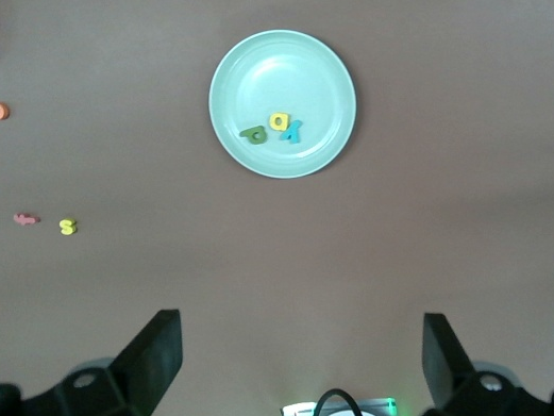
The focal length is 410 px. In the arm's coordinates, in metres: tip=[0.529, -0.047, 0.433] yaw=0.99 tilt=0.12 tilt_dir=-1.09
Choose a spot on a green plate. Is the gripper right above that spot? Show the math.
Green plate: pixel (278, 57)
Spot straight below the gripper: (340, 149)
Gap right in the image ~ -0.084 m
Gap up in the image ~ 0.122 m
Image right, in the arm's axes = (cos(yaw), sin(yaw)) = (cos(0.99), sin(0.99)) = (0.549, 0.836)
Image up, in the arm's axes = (-sin(yaw), cos(yaw)) = (-0.836, 0.549)
Move = gap right * image right + gap up * image up = -0.084 * (0.549, 0.836) + 0.122 * (-0.836, 0.549) = (-0.148, -0.003) m
Goal = tip + move = (0.529, -0.047) + (-0.148, -0.003) = (0.381, -0.050) m
Length of the move = sqrt((-0.148)**2 + (-0.003)**2) = 0.148 m
Lined up (within 0.02 m)? 0.148 >= 0.02, so no
